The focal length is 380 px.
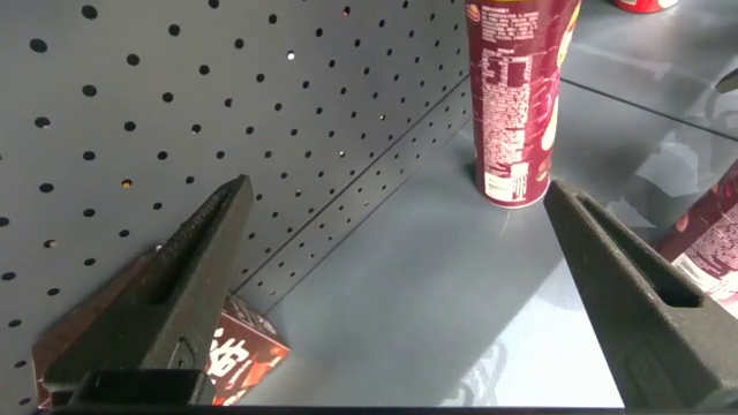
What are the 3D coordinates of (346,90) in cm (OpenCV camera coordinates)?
(-1.6, -9.4, 28.9)

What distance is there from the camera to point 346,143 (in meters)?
0.317

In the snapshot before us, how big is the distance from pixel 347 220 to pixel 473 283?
0.427 feet

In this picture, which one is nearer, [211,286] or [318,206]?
[211,286]

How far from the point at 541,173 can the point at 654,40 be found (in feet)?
0.901

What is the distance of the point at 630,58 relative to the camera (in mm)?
426

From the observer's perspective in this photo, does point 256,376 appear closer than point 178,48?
No

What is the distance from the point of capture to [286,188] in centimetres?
29.9

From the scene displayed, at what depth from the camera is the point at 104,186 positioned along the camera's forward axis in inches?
8.21

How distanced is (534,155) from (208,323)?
267 mm

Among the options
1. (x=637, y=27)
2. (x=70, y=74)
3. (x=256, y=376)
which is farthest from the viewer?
(x=637, y=27)

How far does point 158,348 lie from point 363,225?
316 mm

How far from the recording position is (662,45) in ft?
1.395

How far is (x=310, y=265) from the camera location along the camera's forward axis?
0.366 metres

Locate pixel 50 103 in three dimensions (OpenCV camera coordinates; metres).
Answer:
(-0.147, -0.051, 0.175)

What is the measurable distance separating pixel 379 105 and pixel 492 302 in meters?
0.188

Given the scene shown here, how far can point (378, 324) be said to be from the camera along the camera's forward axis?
0.325m

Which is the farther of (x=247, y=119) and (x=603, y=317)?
(x=247, y=119)

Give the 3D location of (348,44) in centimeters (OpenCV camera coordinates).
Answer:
(-1.4, -12.0, 26.9)

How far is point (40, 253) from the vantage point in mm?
203

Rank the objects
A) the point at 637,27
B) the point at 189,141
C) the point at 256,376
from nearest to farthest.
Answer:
the point at 189,141 → the point at 256,376 → the point at 637,27

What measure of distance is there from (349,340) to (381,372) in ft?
0.126

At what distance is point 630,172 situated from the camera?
34.6 cm
